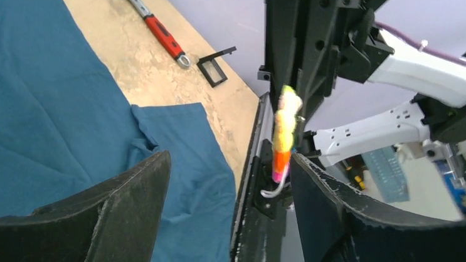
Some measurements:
Question: how much to nudge the hand left or right for the cloth located at (63, 135)
(Unit: centimeters) Round it.
Answer: Left 22 centimetres

Question: Ignoring left-right and up-down, how far ahead of the fingers along the gripper's axis is the cloth located at (63, 135)? (Unit: centimeters) Round it.
Answer: Around 13 centimetres

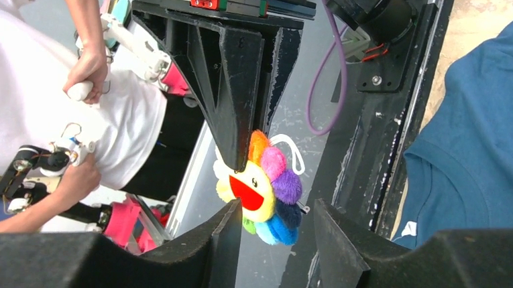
Question: how much to nudge the hand left or right for the garment located at (483, 154)
(Unit: centimeters) Round it.
Answer: Right 20 centimetres

Question: Ignoring left-right and up-down, how far ahead of the fingers along the gripper's axis is the garment located at (483, 154)? (Unit: centimeters) Round it.
Answer: Around 11 centimetres

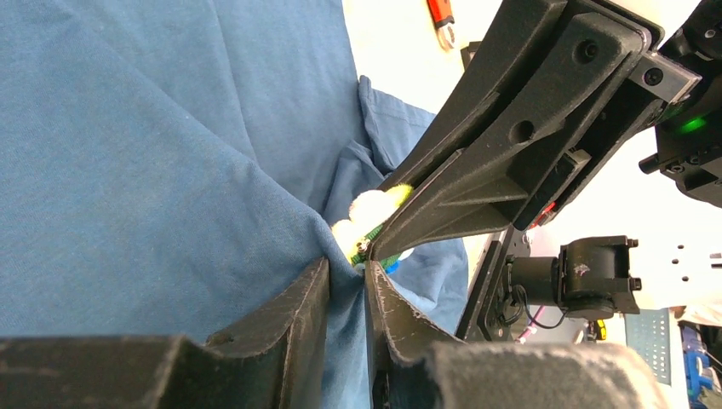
Question: how much to nudge the hand left or right for the cloth located at (191, 153)
(Unit: centimeters) Round it.
Answer: Left 7 centimetres

Question: Ignoring left-right and up-down, how far ahead of the fingers along the gripper's axis is the cloth located at (191, 153)? (Unit: centimeters) Round it.
Answer: Around 5 centimetres

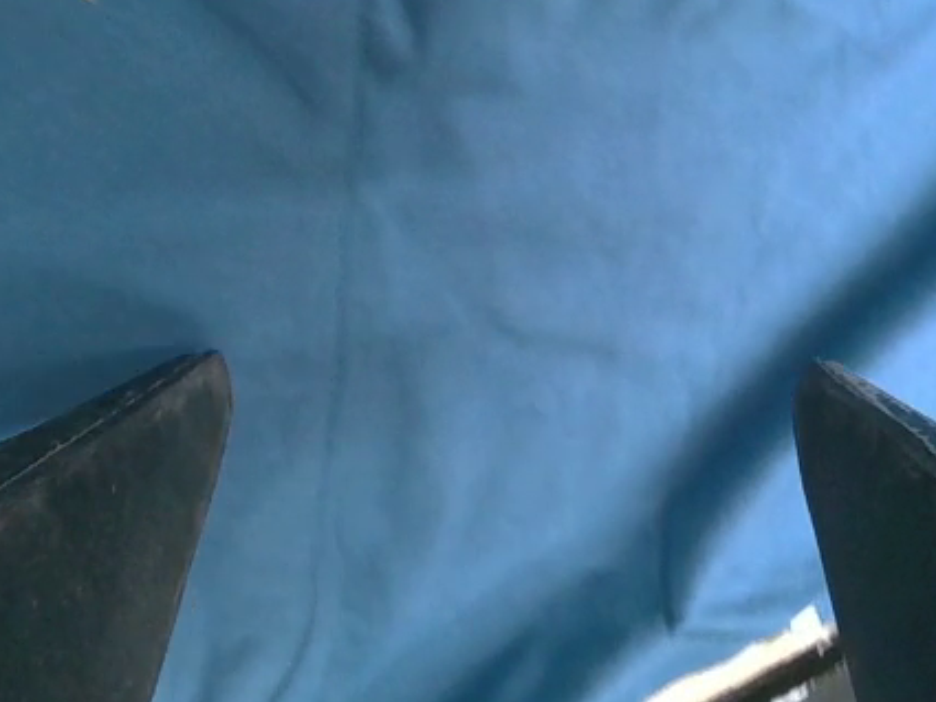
Question: how much to nudge the hand left or right for the garment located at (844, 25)
(Unit: centimeters) Round it.
Answer: Right 7 centimetres

Question: Ignoring left-right and up-down, how far ahead of the fingers along the gripper's axis is the garment? (Unit: centimeters) Round it.
Answer: Around 8 centimetres

